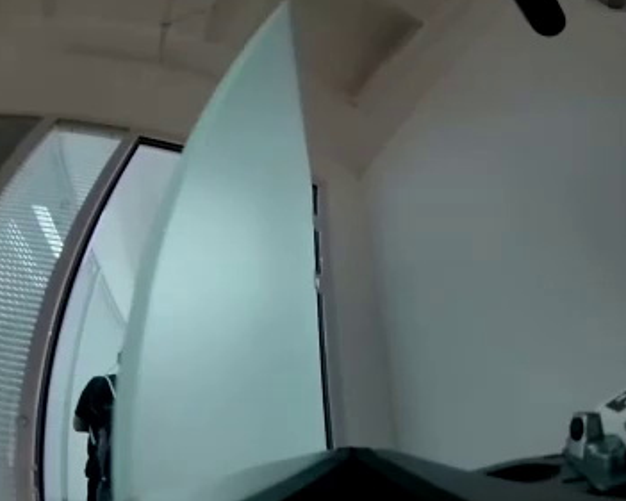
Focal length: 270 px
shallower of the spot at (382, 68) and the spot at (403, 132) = The spot at (403, 132).
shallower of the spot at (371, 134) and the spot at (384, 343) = The spot at (384, 343).
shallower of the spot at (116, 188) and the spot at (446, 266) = The spot at (446, 266).
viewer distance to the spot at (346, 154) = 1.79 metres.
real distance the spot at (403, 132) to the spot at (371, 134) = 0.41 metres.
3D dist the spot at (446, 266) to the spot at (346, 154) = 1.19 metres.
